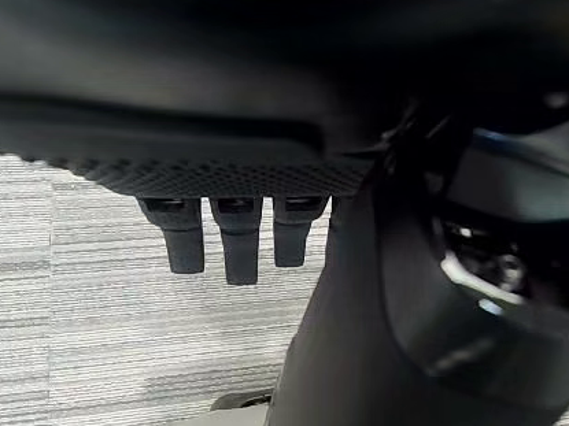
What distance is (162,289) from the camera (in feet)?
1.654

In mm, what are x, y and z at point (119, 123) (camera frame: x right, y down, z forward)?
(-24, -13, 62)

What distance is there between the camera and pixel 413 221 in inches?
2.40

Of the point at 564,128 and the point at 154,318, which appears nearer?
the point at 564,128

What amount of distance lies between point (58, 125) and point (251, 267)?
0.117 m

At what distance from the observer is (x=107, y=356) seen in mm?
488

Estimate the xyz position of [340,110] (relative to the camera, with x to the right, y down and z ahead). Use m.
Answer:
(0.008, -0.015, 0.062)

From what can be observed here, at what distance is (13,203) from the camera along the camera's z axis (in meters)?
0.501

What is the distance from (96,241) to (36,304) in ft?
0.335

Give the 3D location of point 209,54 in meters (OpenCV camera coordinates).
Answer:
(-0.010, -0.020, 0.055)

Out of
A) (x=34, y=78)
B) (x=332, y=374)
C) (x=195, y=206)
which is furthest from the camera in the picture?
(x=195, y=206)

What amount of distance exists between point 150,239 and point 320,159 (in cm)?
47.6

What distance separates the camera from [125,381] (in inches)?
19.20

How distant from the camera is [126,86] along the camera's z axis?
0.058 m

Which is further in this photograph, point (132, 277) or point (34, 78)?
point (132, 277)

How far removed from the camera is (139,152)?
0.227ft

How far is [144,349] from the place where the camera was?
49.4 centimetres

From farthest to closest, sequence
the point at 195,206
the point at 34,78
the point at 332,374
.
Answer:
the point at 195,206
the point at 332,374
the point at 34,78

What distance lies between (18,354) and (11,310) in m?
0.053

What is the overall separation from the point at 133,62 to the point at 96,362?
1.701 feet

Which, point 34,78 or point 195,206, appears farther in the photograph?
point 195,206

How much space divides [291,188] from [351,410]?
0.142 ft

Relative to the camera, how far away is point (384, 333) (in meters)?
0.063
